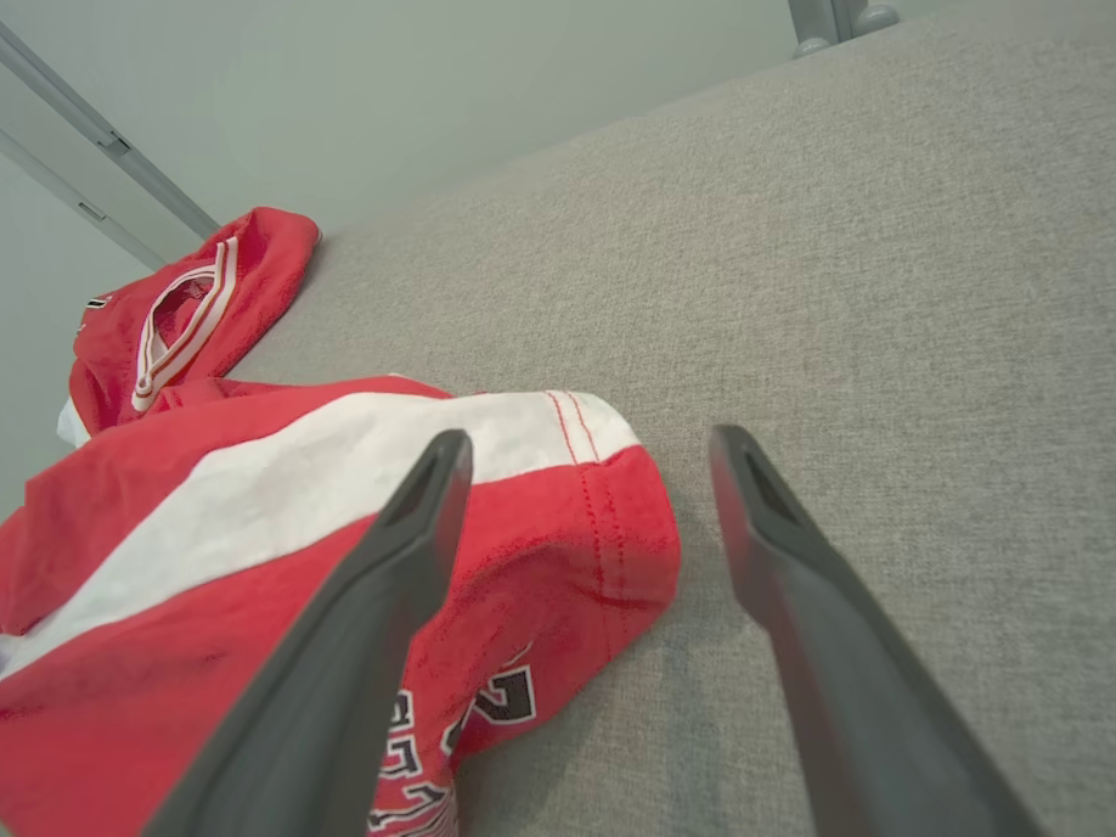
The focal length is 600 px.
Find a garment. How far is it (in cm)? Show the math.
Location: (165, 330)
Edge pixels: (70, 386), (310, 252)
Size in pixels = √((310 - 70)² + (386 - 252)²) = 275 px
Physical size ≈ 19.6 cm
Distance from the camera = focal length · physical size / size in pixels = 600 · 19.6 / 275 = 42.8 cm
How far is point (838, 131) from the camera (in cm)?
24.7
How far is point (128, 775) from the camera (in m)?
0.170
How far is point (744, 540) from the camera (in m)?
0.083
